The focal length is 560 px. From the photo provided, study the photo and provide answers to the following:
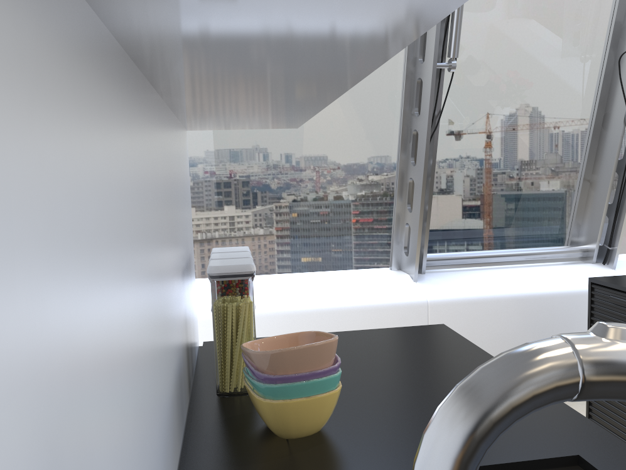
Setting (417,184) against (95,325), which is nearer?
(95,325)

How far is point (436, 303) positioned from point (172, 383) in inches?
97.9

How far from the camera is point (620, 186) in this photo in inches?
140

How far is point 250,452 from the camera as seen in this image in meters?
1.04

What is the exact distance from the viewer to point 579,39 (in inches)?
133

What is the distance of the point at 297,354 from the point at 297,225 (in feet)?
8.28

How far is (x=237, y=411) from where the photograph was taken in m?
1.22

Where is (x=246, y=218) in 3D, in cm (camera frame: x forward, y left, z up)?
(347, 41, 10)

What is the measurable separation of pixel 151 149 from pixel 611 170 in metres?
3.41

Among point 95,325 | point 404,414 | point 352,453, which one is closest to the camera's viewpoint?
point 95,325

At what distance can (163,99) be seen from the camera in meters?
1.06

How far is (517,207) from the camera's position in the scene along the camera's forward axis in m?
3.73

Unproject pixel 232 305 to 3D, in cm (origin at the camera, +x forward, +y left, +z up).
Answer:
(129, 19, -16)

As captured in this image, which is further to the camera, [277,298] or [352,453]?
[277,298]

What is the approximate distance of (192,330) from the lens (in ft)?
4.98

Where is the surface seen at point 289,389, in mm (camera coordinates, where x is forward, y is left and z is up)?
(1029, 43, -286)

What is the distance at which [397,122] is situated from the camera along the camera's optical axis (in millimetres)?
3386

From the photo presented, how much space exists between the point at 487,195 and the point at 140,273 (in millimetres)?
3281

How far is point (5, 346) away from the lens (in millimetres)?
275

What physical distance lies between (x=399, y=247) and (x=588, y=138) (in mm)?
1404

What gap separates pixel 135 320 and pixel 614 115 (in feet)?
11.8

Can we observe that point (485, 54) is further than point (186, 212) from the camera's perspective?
Yes

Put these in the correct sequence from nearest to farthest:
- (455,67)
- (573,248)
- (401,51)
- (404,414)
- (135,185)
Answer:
1. (135,185)
2. (404,414)
3. (455,67)
4. (401,51)
5. (573,248)
